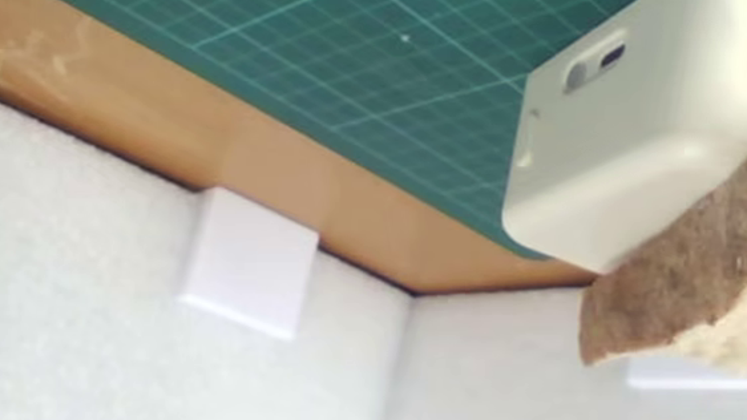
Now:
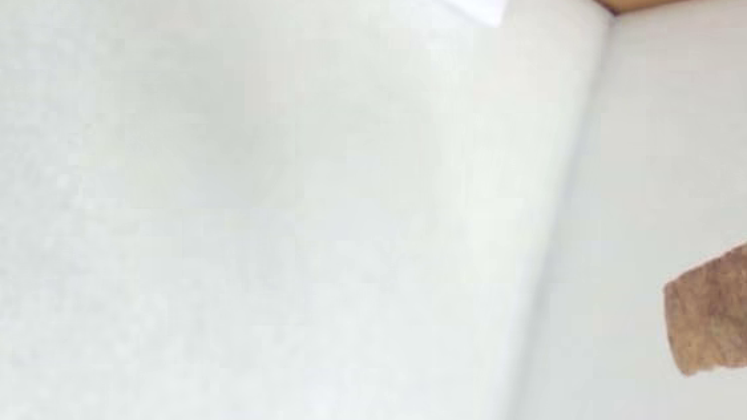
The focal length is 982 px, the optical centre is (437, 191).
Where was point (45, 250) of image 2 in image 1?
out of view
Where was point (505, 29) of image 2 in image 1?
[301, 332]
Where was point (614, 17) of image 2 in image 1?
[414, 299]
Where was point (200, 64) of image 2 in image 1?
out of view
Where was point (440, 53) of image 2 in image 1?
[231, 371]
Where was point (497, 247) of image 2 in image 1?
out of view
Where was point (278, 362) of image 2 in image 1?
out of view
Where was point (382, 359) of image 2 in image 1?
out of view
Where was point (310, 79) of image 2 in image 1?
out of view
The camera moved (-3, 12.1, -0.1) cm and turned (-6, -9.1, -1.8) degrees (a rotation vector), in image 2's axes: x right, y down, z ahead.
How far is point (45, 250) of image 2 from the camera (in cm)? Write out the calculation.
In image 1: out of view, so can't triangulate
Depth by eye ≈ 44.9 cm
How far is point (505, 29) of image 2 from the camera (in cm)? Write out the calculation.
In image 1: (301, 332)
Lens distortion: small
With the camera's turn undone = (301, 332) rotated by (6, 9.1, 1.8) degrees = (456, 225)
Shift in y = 225 − 29 = 196 px
Pixels from centre = 225 − 191 = 34 px
Depth = (focal length × move down − pixels from centre × move ahead) ÷ shift = (982 × 12.1 − 34 × (-0.1)) ÷ 196 = (11882.2 − (-3.4)) ÷ 196 = 11885.6 ÷ 196 = 60.6 cm
